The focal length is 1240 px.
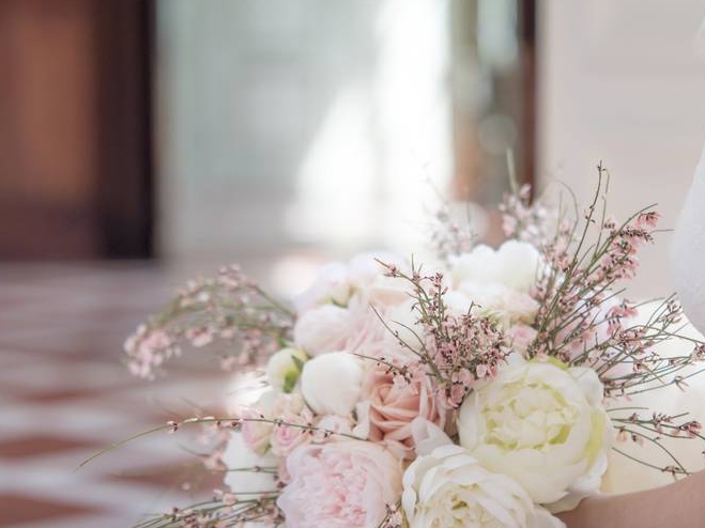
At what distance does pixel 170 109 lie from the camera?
7988mm

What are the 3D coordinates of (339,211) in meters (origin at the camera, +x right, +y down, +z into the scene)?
(-0.09, -0.37, 8.75)

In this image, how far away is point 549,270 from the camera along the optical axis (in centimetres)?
114

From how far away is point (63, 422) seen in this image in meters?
4.04

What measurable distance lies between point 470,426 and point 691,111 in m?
1.97

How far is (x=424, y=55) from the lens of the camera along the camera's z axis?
8829 mm

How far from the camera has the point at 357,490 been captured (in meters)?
0.92

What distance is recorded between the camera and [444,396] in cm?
93

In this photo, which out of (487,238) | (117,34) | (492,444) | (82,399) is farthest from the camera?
(117,34)

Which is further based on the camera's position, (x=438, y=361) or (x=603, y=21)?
(x=603, y=21)

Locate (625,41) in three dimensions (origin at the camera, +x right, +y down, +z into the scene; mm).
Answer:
(629, -515, 2822)

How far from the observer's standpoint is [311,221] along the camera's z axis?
342 inches

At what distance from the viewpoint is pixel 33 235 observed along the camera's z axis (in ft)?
25.1

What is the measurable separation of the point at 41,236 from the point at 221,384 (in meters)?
3.48

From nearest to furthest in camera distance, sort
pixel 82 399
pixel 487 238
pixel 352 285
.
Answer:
pixel 352 285
pixel 487 238
pixel 82 399

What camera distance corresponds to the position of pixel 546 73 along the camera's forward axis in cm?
322

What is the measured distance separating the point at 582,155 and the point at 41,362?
279cm

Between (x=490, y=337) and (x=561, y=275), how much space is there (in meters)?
0.23

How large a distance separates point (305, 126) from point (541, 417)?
7977 millimetres

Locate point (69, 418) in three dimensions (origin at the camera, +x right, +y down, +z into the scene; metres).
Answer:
(-0.92, 0.50, 4.09)

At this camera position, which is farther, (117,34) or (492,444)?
(117,34)

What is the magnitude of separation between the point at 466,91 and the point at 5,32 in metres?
3.13

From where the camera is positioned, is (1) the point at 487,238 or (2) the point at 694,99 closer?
(1) the point at 487,238
